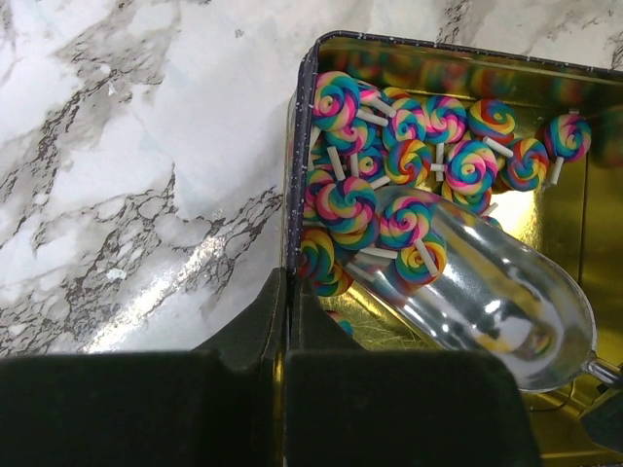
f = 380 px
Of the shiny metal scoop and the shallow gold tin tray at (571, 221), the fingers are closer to the shiny metal scoop.
